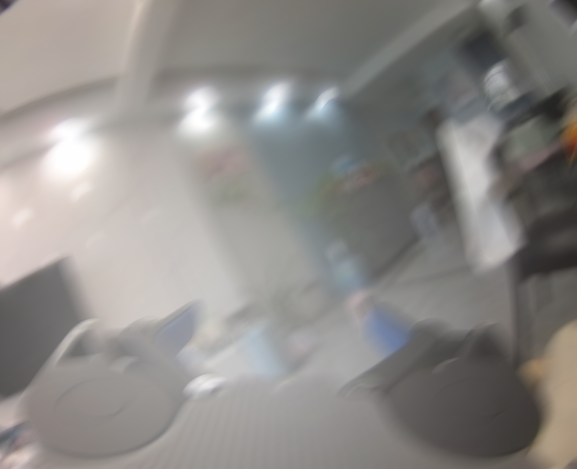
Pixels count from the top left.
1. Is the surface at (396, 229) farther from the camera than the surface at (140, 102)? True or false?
true
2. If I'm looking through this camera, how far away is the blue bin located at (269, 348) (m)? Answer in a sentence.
The z-distance from the camera to the blue bin located at (269, 348) is 1.53m.
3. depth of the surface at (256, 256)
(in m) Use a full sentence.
The camera's distance to the surface at (256, 256) comes out to 2.18m.
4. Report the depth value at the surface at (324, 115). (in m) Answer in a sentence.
The distance between the lens and the surface at (324, 115) is 3.21m.
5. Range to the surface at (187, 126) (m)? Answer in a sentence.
The distance from the camera to the surface at (187, 126) is 2.16m.
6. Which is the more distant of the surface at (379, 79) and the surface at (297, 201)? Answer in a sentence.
Between the surface at (297, 201) and the surface at (379, 79), the one that lies farther from the camera is the surface at (379, 79).
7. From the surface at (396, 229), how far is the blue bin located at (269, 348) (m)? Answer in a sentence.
The distance of the surface at (396, 229) from the blue bin located at (269, 348) is about 1.92m.
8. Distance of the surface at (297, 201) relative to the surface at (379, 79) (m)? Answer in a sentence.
The distance from the surface at (379, 79) to the surface at (297, 201) is 2.40m.
